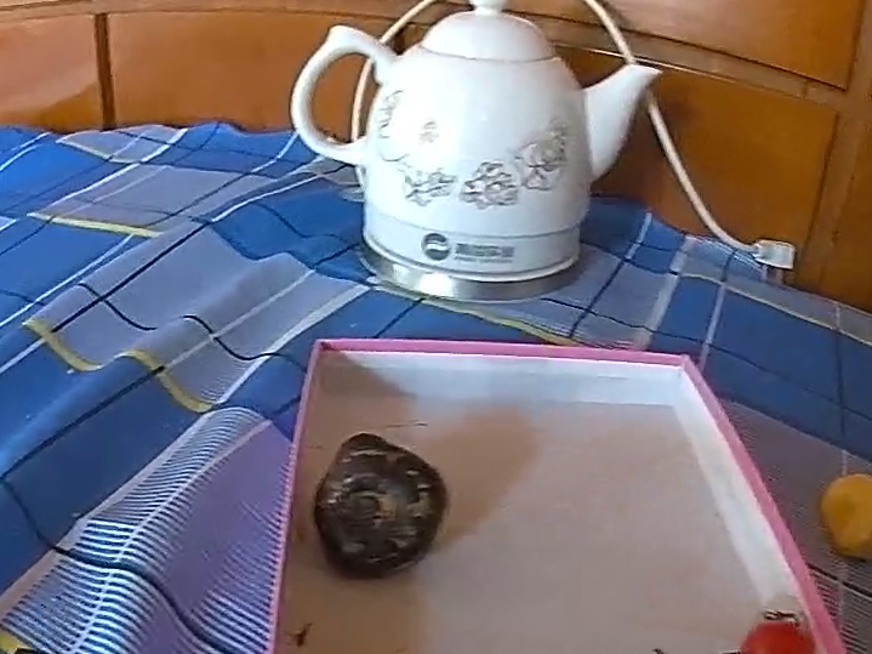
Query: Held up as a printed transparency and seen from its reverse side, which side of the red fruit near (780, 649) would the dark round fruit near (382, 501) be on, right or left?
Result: right
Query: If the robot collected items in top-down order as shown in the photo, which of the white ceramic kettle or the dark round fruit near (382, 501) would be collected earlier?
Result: the white ceramic kettle
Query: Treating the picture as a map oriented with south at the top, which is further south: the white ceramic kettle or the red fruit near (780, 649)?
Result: the white ceramic kettle
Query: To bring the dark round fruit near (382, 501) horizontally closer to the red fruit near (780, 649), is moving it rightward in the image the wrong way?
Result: no
